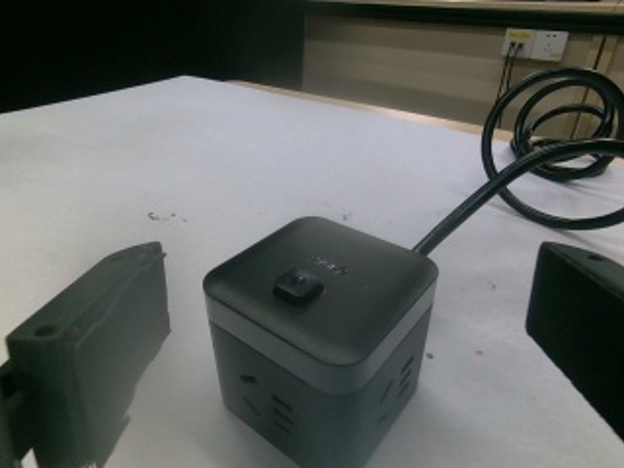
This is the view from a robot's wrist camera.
Q: Determine whether pixel [231, 433] or pixel [519, 336] is closer to the camera. Reply in plain English.
A: Weighing pixel [231, 433] against pixel [519, 336] for camera distance, the nearer is pixel [231, 433].
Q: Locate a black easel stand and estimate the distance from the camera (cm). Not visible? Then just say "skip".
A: skip
Q: Locate the dark grey cube power strip with one point. Not visible? Then just say "skip".
A: [322, 326]
Q: Taking depth into account, what's the distance between pixel [344, 147] and pixel [88, 151] in cm? Reply in plain English.
A: distance from pixel [344, 147] to pixel [88, 151] is roughly 23.5 cm
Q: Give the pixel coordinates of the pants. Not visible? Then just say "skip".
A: skip
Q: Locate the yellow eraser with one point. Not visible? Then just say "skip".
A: skip
